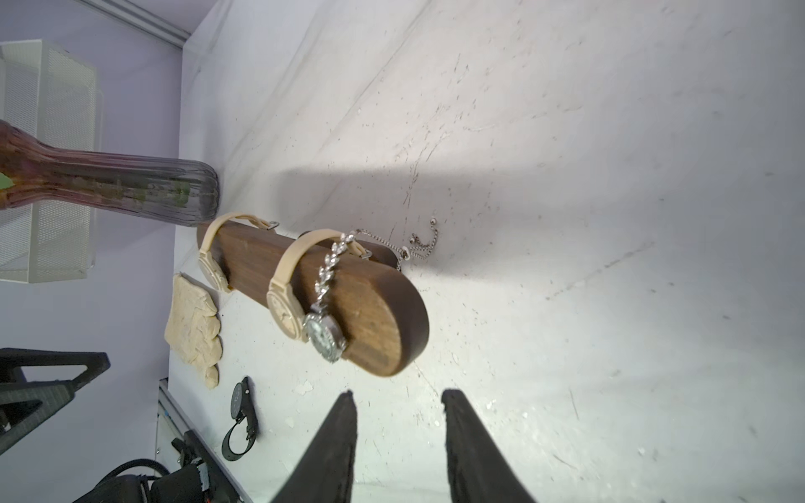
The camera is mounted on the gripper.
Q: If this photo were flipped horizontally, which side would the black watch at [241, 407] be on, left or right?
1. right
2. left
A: 1. right
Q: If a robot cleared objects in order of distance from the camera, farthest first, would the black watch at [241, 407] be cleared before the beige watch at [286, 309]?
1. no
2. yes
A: 2. yes
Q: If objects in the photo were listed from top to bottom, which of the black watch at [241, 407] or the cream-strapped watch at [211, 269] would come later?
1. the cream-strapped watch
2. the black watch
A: 2. the black watch
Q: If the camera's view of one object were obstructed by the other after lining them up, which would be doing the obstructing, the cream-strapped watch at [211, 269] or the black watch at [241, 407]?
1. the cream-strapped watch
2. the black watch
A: 1. the cream-strapped watch
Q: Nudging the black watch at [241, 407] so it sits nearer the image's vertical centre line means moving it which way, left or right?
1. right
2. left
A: 1. right
